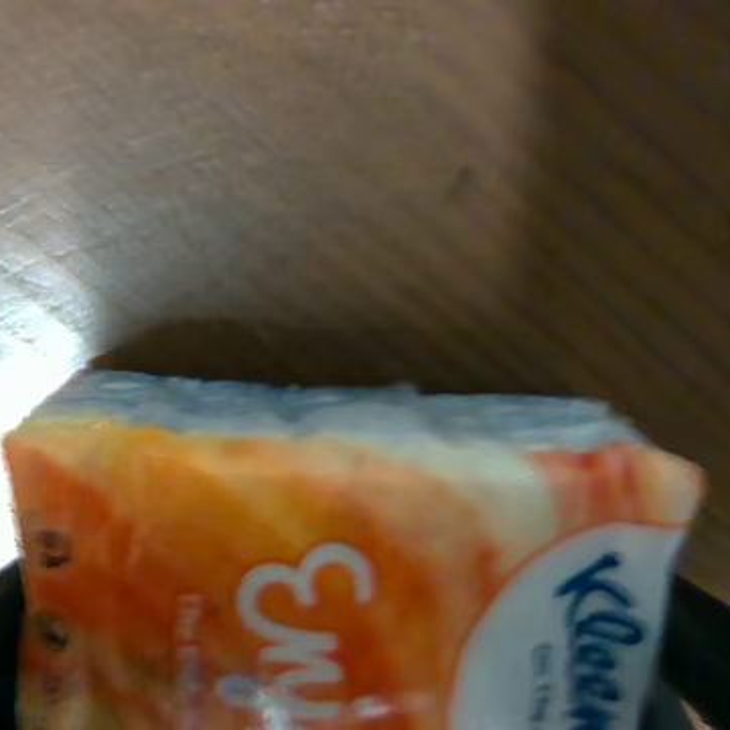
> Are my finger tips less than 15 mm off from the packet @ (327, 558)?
No
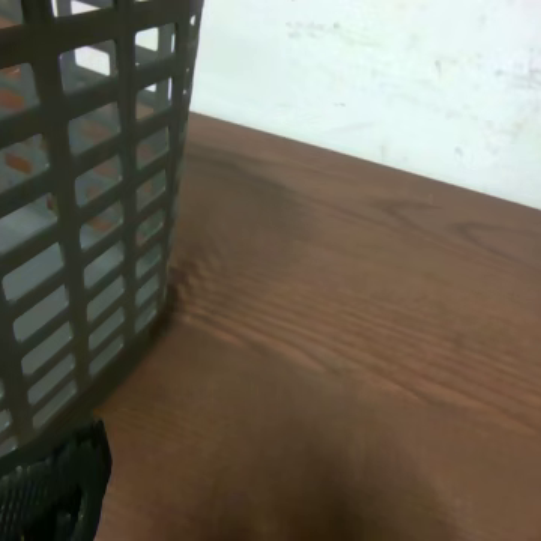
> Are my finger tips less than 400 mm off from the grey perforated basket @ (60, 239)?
Yes
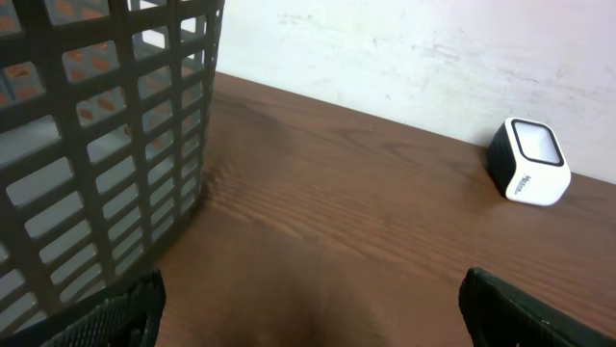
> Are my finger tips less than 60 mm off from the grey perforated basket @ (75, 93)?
No
